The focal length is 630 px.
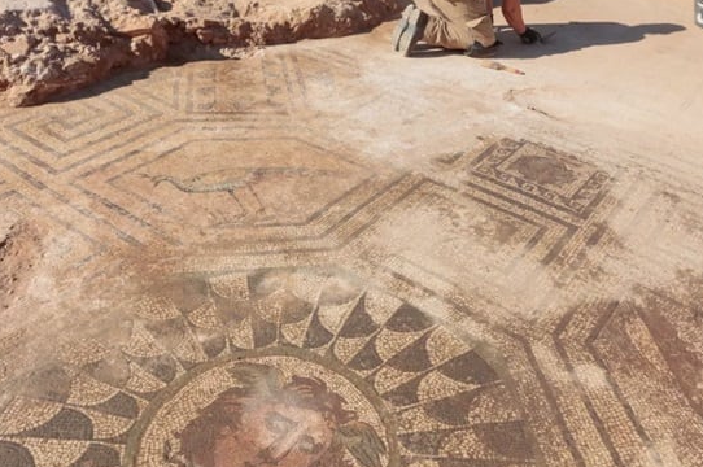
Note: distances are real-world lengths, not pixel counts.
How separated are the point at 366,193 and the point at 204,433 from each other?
1.25 m

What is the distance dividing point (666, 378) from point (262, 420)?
1.22 m

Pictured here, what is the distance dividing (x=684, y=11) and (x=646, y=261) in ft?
11.7

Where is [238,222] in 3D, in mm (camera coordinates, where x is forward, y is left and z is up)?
(2475, 445, 46)

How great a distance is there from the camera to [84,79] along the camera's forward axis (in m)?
3.40

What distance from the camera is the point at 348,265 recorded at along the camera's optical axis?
7.50 feet

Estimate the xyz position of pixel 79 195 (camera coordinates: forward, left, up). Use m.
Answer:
(2.59, 1.11, 0.16)

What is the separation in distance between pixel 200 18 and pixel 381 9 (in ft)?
4.53

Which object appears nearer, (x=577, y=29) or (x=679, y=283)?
(x=679, y=283)

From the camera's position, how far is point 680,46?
4293 mm

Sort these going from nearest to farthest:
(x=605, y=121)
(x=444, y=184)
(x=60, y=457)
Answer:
1. (x=60, y=457)
2. (x=444, y=184)
3. (x=605, y=121)

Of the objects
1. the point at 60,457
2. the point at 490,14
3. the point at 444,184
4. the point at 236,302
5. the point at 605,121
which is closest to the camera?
the point at 60,457

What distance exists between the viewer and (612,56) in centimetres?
408

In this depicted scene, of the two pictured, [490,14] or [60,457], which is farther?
[490,14]

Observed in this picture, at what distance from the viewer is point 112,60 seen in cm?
355

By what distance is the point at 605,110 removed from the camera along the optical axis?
3390 mm

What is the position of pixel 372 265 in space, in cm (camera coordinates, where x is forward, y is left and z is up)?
(229, -8, -11)

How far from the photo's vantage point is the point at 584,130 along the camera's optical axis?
320 centimetres

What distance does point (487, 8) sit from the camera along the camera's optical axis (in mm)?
3918

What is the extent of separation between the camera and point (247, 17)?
4.11m

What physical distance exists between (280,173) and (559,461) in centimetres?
164

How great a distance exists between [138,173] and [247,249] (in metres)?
0.74

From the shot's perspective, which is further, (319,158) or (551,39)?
(551,39)
